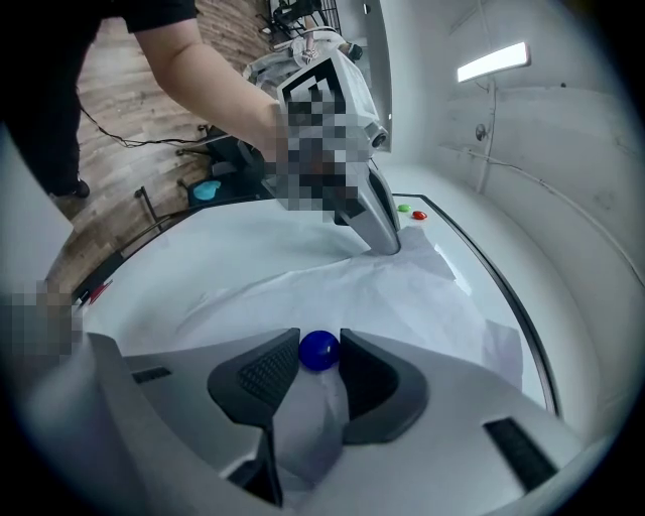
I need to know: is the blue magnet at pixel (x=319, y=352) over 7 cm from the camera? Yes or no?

yes

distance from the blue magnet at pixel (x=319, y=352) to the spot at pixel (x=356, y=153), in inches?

6.5

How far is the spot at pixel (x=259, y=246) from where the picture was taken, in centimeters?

24.7

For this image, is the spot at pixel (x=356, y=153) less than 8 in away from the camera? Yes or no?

yes

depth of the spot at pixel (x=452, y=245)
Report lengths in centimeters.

19.2

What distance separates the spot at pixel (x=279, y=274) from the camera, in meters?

0.177

